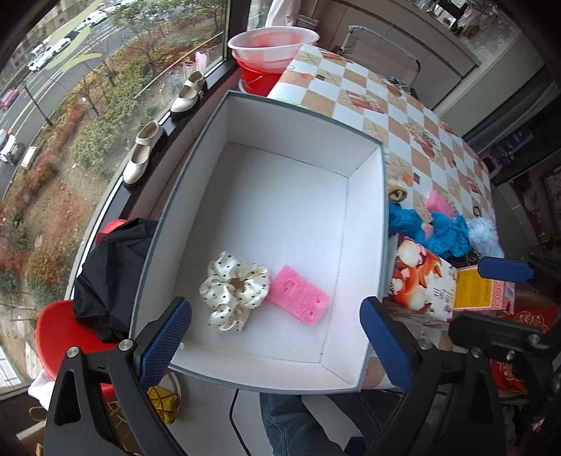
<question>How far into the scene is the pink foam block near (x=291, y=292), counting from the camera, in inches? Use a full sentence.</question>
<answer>In camera coordinates, the pink foam block near (x=291, y=292) has a depth of 9in.</answer>
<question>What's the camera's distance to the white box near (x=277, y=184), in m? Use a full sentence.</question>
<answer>The camera is separated from the white box near (x=277, y=184) by 0.29m.</answer>
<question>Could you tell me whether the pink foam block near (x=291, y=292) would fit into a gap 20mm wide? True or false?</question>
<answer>False</answer>
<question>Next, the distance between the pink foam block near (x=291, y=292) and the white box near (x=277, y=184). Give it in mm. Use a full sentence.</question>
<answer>The distance from the pink foam block near (x=291, y=292) to the white box near (x=277, y=184) is 147mm.</answer>
